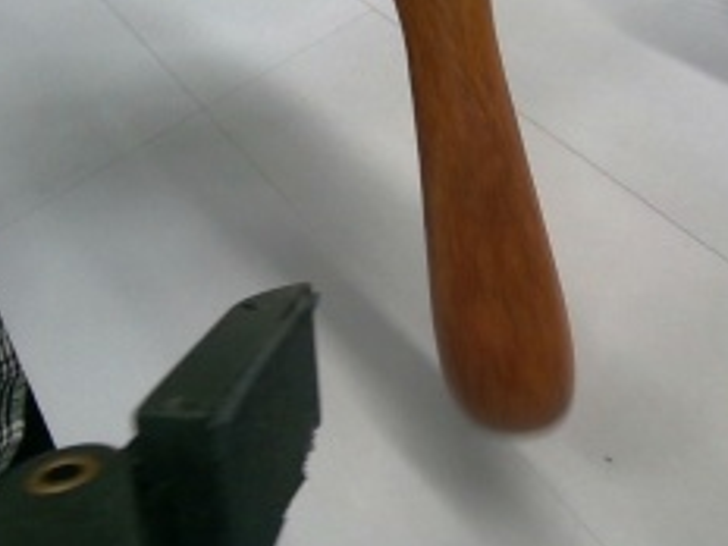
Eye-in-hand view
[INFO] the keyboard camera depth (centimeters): No keyboard visible
